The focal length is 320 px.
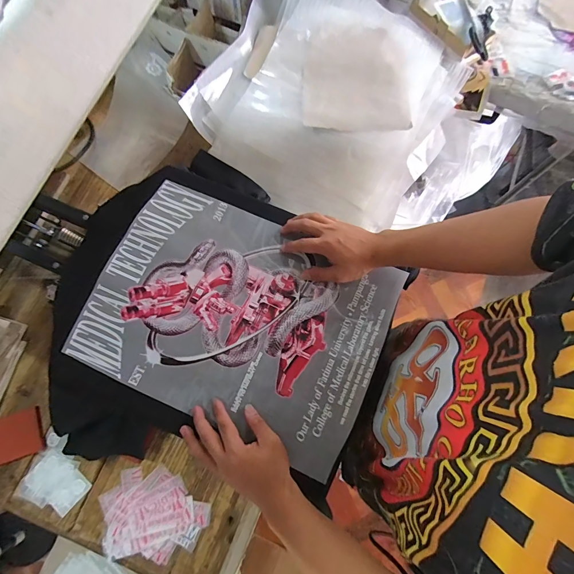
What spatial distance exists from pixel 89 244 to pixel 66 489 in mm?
438

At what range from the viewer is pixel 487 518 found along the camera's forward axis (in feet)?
0.66

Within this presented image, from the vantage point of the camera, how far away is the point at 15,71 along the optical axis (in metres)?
0.15

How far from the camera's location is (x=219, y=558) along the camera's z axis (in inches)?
21.83

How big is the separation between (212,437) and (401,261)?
36.4 cm

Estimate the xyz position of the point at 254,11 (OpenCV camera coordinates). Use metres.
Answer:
(-0.071, -0.593, 0.692)

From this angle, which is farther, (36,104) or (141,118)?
(141,118)

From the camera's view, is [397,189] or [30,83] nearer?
[30,83]

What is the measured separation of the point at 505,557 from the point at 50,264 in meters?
0.71

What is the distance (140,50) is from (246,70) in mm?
260

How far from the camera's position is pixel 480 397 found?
0.885 feet

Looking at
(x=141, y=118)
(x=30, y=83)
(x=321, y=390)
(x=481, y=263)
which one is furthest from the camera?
(x=141, y=118)

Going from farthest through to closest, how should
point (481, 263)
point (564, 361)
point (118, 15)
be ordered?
point (481, 263) → point (564, 361) → point (118, 15)

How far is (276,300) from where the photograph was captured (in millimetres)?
514

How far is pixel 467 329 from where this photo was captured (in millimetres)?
326

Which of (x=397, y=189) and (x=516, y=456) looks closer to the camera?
(x=516, y=456)

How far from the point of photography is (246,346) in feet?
1.63

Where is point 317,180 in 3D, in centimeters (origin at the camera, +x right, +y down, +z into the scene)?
(6.2, -21.9, 66.3)

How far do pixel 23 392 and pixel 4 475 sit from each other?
0.462 feet

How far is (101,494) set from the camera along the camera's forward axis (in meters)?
0.57

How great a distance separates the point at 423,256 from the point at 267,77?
1.668ft

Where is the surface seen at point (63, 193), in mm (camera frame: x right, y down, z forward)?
(-510, -212, 732)

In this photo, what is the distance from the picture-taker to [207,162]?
652 mm
